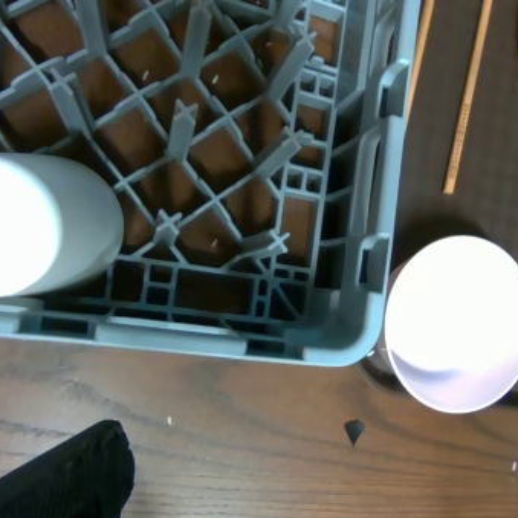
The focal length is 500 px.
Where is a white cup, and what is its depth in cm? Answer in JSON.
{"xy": [11, 214], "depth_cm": 19.4}
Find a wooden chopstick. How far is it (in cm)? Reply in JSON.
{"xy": [472, 83], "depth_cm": 39.1}
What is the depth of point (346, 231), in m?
0.30
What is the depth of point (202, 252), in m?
0.31
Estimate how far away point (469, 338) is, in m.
0.38
